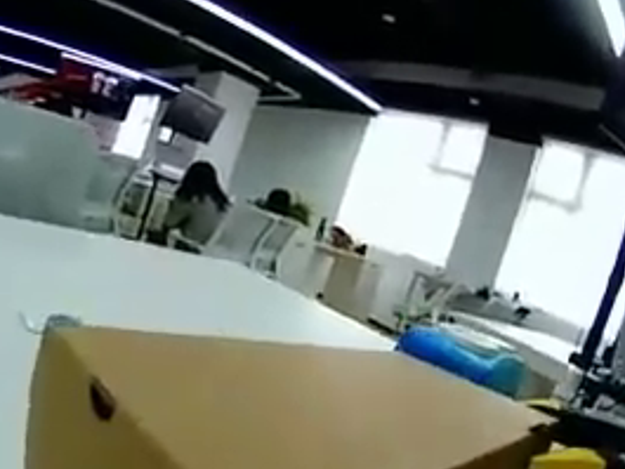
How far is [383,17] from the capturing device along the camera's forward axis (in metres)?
3.978

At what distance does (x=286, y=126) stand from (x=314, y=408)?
6144 mm

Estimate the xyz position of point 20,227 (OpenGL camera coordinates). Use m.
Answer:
(-0.537, 0.027, -0.807)

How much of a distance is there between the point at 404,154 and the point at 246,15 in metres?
2.372

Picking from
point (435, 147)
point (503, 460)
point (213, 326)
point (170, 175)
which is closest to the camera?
point (503, 460)

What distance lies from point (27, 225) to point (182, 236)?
228.6 centimetres

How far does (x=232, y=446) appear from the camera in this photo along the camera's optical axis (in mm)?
136

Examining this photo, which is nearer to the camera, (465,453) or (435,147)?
(465,453)

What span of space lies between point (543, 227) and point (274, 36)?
3179mm

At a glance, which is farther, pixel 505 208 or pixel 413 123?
pixel 413 123

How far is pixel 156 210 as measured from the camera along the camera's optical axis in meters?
3.810

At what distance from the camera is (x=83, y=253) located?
0.795m

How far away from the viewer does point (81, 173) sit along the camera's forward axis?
3.481ft

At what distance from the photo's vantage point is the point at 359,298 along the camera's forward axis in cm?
502.8

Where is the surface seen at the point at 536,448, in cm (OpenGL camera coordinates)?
(14.9, -13.1, -27.5)

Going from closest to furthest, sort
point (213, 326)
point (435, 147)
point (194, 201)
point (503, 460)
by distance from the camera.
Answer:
point (503, 460)
point (213, 326)
point (194, 201)
point (435, 147)

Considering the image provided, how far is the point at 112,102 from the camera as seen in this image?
329.0 cm

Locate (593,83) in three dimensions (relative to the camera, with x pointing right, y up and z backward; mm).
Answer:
(2479, 1383, -3729)

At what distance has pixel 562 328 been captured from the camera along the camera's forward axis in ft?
13.625

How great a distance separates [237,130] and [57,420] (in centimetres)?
583.6

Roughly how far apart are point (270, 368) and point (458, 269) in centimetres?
492.7

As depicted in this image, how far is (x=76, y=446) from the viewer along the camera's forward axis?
0.153 m
